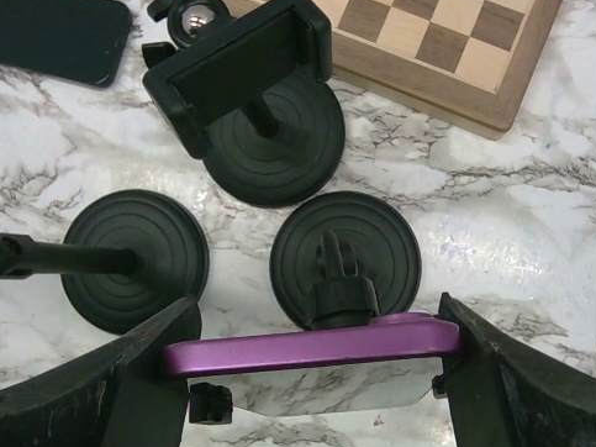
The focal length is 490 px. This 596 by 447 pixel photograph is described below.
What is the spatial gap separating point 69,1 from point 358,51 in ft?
0.783

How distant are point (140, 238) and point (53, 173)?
9.8cm

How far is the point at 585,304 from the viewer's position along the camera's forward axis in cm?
33.8

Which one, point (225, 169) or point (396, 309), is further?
point (225, 169)

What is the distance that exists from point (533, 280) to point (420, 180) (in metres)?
0.113

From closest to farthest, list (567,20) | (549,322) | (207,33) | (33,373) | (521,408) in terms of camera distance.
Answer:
(521,408) → (207,33) → (549,322) → (567,20) → (33,373)

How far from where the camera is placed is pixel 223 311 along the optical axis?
37.3cm

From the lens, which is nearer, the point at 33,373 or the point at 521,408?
the point at 521,408

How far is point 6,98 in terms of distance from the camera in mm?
415

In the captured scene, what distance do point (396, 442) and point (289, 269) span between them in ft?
0.495

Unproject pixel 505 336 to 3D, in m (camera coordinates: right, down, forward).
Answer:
(0.047, 0.025, 0.104)

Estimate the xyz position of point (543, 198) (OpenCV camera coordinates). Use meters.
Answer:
(0.185, -0.019, 0.351)

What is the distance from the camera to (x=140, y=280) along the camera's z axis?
1.206 ft

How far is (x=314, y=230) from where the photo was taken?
14.14 inches

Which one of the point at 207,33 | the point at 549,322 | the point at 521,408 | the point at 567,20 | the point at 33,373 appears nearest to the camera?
the point at 521,408

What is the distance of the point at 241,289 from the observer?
0.373 meters

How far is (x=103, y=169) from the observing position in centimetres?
39.8

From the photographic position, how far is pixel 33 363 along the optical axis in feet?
1.274

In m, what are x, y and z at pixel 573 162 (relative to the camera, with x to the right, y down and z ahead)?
(0.208, -0.047, 0.351)

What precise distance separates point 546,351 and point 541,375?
0.986 feet

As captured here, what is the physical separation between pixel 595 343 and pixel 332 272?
27.3 cm

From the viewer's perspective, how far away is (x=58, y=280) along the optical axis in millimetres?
392

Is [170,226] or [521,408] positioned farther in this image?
[170,226]
